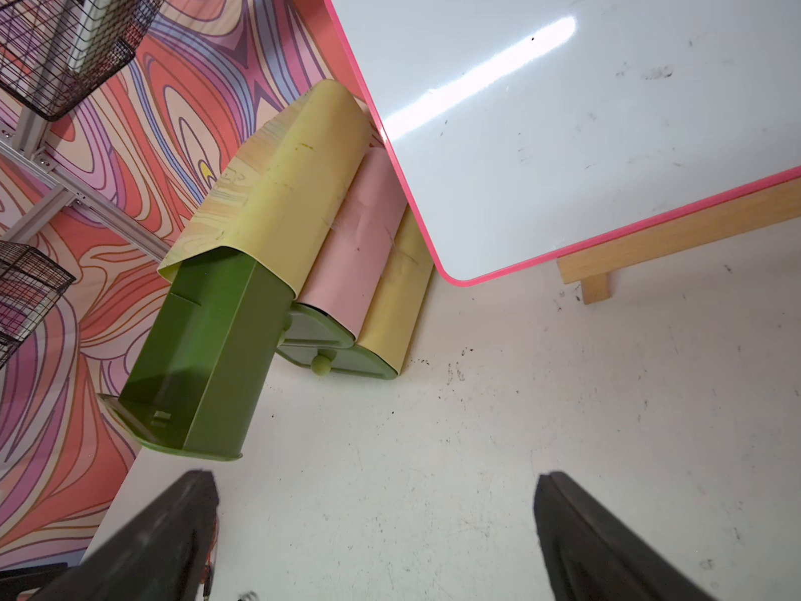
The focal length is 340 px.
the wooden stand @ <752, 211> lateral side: Right.
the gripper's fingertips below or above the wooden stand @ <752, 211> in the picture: Below.
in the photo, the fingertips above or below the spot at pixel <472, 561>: Above.
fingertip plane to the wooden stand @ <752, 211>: 6 inches.
